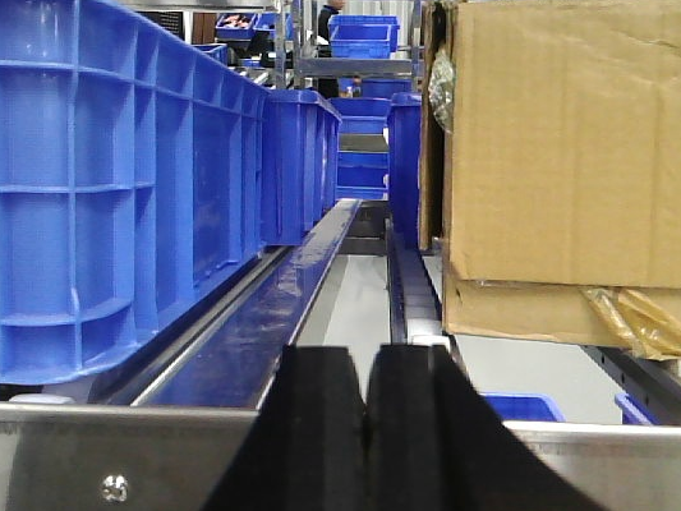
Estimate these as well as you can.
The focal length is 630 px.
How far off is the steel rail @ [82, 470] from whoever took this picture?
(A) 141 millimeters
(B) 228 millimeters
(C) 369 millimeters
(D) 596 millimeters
(B)
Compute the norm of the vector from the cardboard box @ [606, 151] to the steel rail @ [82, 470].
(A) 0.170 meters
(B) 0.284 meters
(B)
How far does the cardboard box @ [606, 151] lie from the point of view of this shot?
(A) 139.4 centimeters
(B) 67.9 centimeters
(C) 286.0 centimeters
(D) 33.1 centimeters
(D)
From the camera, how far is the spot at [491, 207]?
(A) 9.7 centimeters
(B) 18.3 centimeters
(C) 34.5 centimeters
(C)
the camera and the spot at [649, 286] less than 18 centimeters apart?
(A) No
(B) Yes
(A)
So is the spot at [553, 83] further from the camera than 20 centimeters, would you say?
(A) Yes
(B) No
(A)
